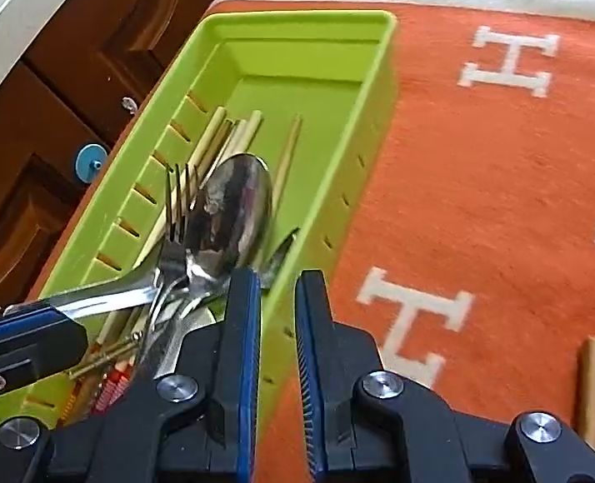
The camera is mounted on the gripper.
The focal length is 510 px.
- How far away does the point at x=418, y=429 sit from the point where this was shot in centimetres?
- 7.4 centimetres
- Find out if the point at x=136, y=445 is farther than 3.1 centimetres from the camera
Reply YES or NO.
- YES
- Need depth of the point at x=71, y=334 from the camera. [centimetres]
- 16.4 centimetres
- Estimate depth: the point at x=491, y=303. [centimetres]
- 19.3 centimetres
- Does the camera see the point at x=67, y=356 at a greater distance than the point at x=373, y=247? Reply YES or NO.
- NO
